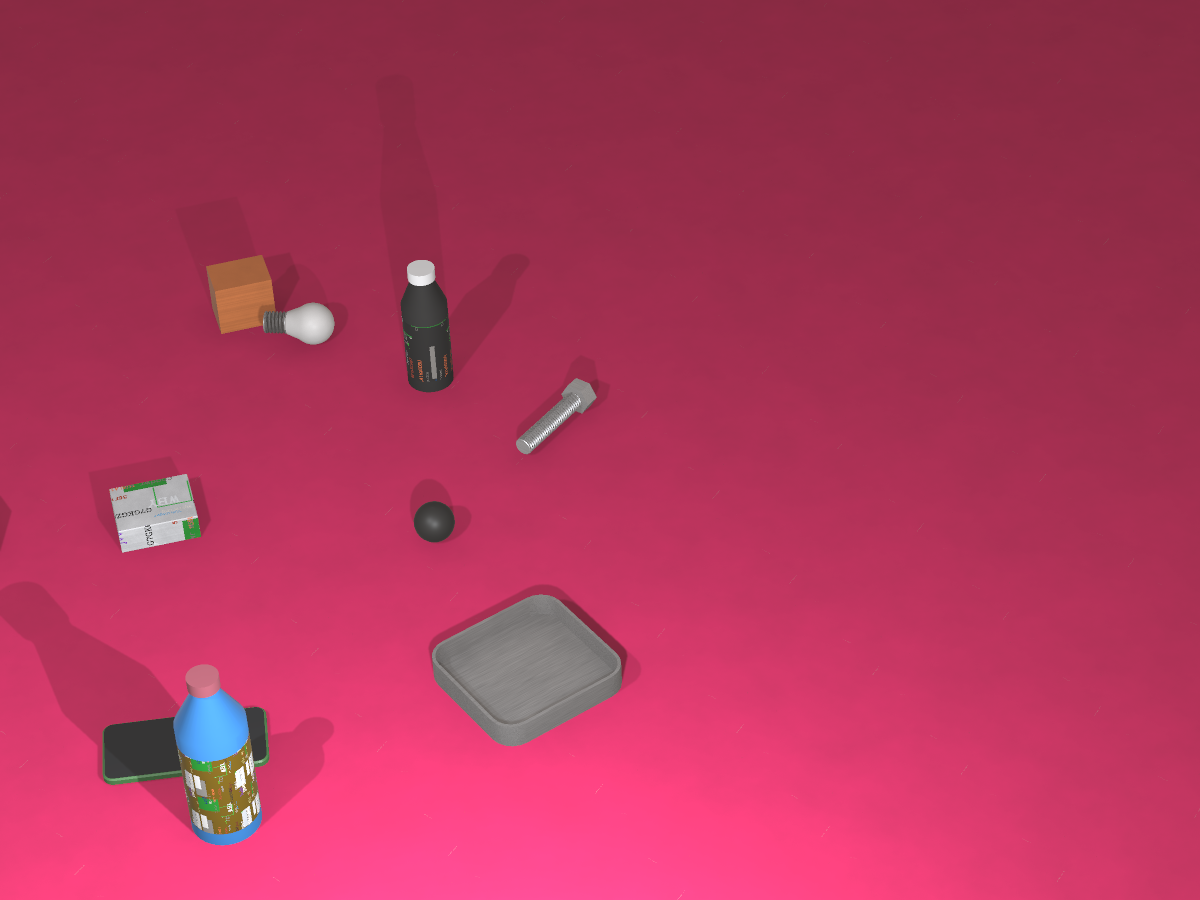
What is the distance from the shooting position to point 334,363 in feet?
10.59

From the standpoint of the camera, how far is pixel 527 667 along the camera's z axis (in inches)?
111.67

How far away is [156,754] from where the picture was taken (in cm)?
275.6

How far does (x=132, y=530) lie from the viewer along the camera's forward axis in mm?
2978

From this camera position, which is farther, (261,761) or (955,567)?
(955,567)

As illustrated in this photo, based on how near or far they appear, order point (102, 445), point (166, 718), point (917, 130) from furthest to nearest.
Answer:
point (917, 130) → point (102, 445) → point (166, 718)

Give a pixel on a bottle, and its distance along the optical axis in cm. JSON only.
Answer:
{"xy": [216, 761], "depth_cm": 260.3}

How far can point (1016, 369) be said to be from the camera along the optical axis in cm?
317.5

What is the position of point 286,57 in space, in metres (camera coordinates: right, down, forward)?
(-0.407, -0.509, 3.724)

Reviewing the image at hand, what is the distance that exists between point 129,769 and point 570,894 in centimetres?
45.3

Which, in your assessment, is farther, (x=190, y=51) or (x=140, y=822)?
(x=190, y=51)

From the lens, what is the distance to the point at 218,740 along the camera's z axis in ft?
8.50

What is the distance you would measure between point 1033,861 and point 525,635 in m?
0.56

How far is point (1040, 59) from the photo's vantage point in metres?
3.66

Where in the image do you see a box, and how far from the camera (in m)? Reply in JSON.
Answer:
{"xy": [155, 513], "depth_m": 2.994}

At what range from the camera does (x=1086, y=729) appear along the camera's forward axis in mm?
2749

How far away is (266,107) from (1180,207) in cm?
114.3

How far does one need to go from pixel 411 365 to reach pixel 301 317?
0.15m

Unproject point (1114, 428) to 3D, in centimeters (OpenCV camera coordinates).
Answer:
(55.4, -2.3, 309.1)
